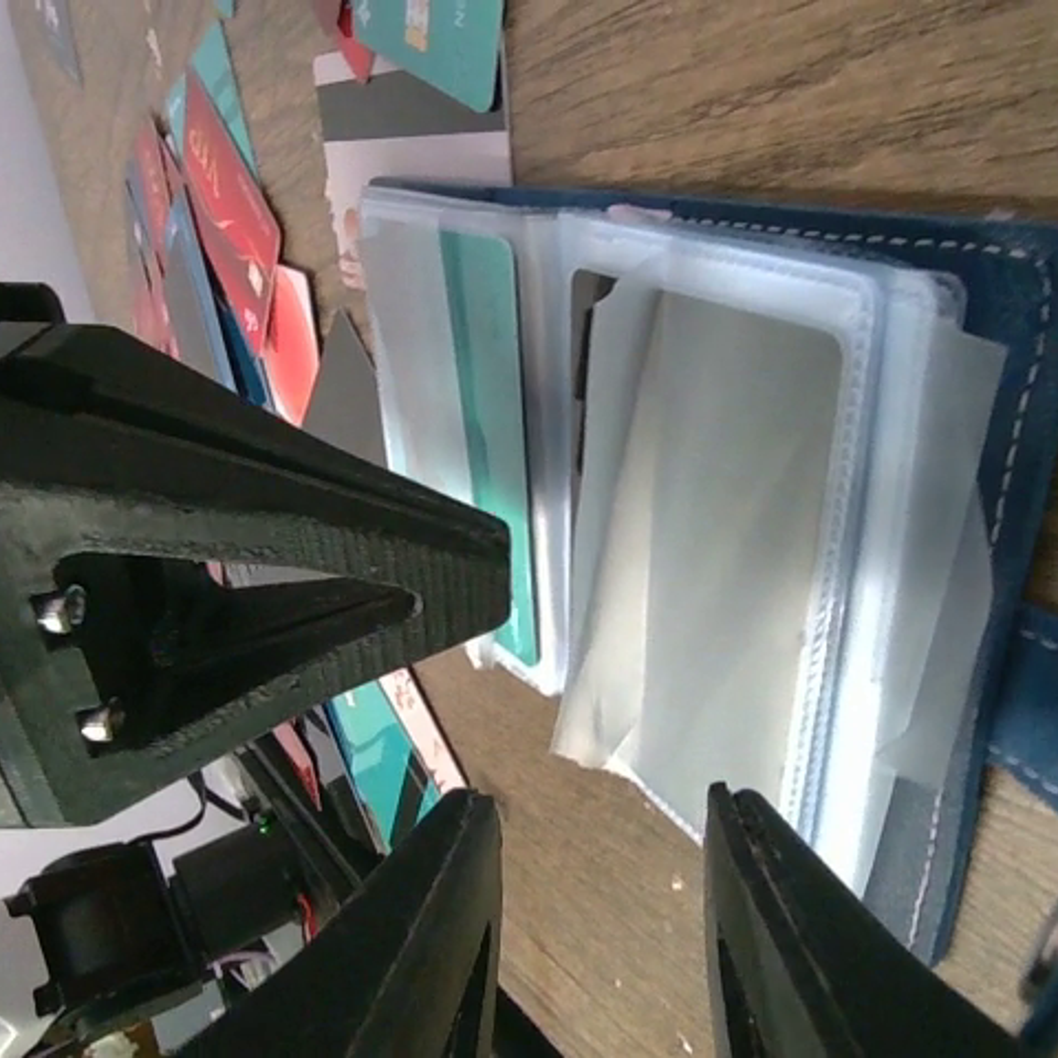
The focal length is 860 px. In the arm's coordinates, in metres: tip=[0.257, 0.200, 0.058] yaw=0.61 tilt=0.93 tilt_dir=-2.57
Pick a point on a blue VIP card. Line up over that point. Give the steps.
Blue VIP card: at (444, 42)
Going straight down, the gripper lands at: (813, 725)
Error right in the image ≈ -0.103 m
Error up in the image ≈ 0.089 m
Image right, in the arm's axes = (cos(yaw), sin(yaw)) = (cos(0.61), sin(0.61)) = (0.820, 0.573)
Image up, in the arm's axes = (-sin(yaw), cos(yaw)) = (-0.573, 0.820)
Move = error right · image right + error up · image up = -0.103 · (0.820, 0.573) + 0.089 · (-0.573, 0.820) = (-0.135, 0.014) m
Goal = tip + move = (0.257, 0.200) + (-0.135, 0.014) = (0.122, 0.214) m
Distance to move = √((-0.135)² + 0.014²) = 0.136 m
Lined up already (within 0.02 m)? 0.136 ≥ 0.02, so no
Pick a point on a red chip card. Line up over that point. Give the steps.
Red chip card: at (236, 225)
Going straight down, the gripper lands at: (813, 725)
Error right in the image ≈ -0.251 m
Error up in the image ≈ 0.050 m
Image right, in the arm's axes = (cos(yaw), sin(yaw)) = (cos(0.61), sin(0.61)) = (0.820, 0.573)
Image up, in the arm's axes = (-sin(yaw), cos(yaw)) = (-0.573, 0.820)
Move = error right · image right + error up · image up = -0.251 · (0.820, 0.573) + 0.050 · (-0.573, 0.820) = (-0.234, -0.103) m
Goal = tip + move = (0.257, 0.200) + (-0.234, -0.103) = (0.023, 0.097) m
Distance to move = √((-0.234)² + (-0.103)²) = 0.256 m
Lined up already (within 0.02 m)? 0.256 ≥ 0.02, so no
